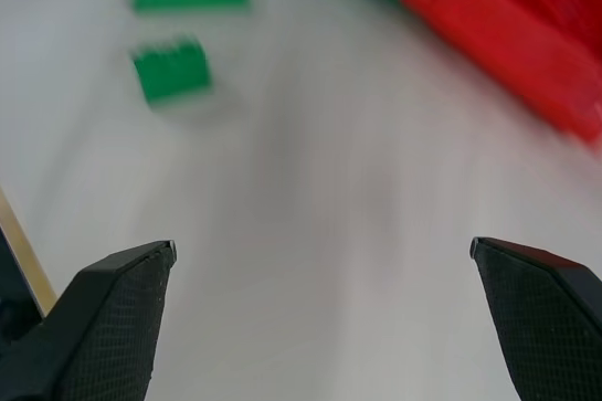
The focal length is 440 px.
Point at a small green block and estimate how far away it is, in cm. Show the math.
Pixel: (172, 70)
Edges: (140, 77), (205, 61)
Apparent size = √((205 - 140)² + (77 - 61)²) = 67 px
True size ≈ 2.9 cm
Depth = focal length × true size / apparent size = 440 × 2.9 / 67 = 19.0 cm
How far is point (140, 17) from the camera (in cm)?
23.2
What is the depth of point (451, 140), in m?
0.201
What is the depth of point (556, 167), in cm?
19.4
